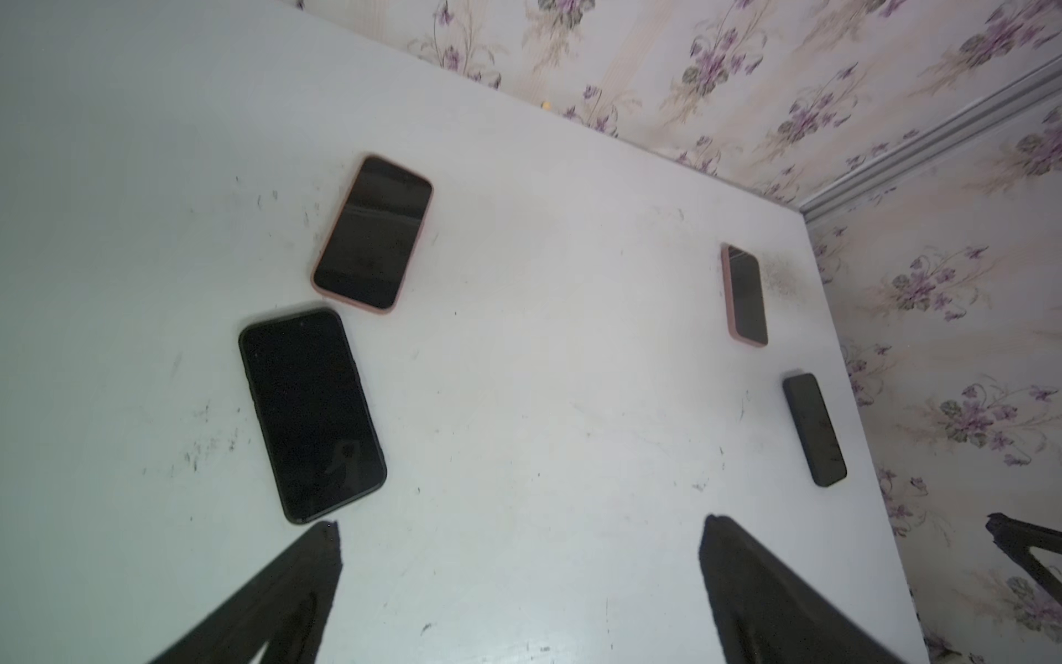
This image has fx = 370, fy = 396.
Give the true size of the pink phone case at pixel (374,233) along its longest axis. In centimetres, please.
roughly 14.4 cm
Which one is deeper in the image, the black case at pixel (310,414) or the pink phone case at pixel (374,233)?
the pink phone case
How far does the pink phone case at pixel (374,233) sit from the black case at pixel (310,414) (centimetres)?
roughly 16.4 cm
